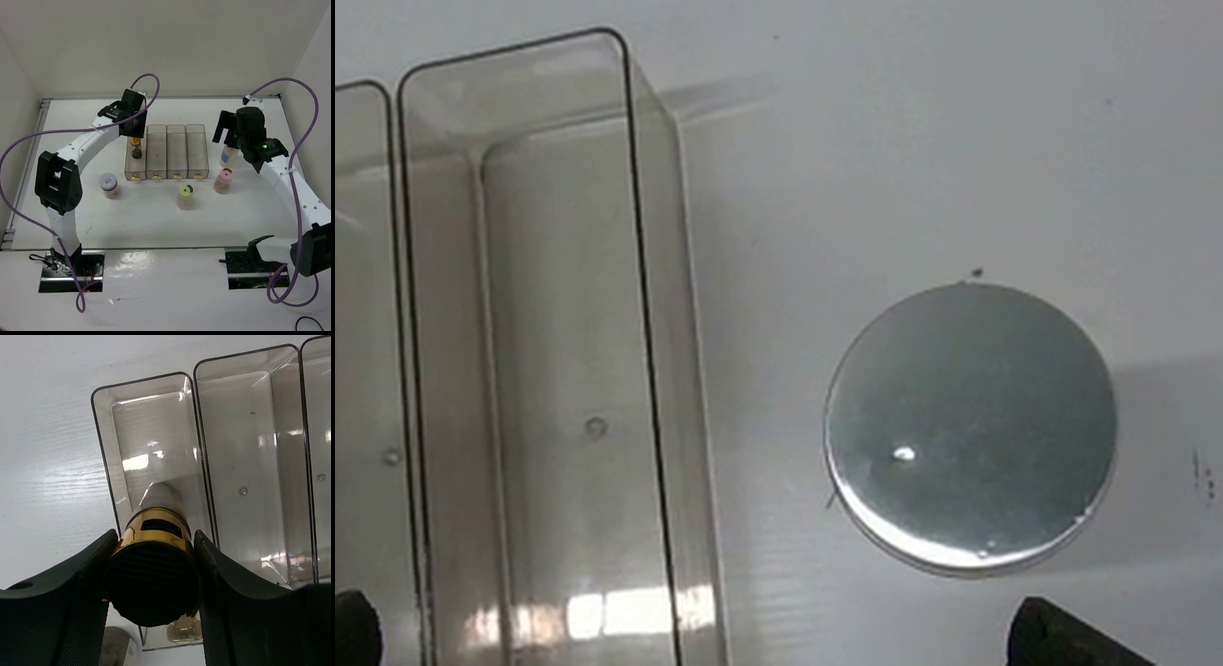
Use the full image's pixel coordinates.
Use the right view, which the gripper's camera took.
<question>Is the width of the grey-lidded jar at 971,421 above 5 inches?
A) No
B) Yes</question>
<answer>A</answer>
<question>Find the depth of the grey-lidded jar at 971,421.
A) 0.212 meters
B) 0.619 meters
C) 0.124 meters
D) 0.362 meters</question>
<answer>A</answer>
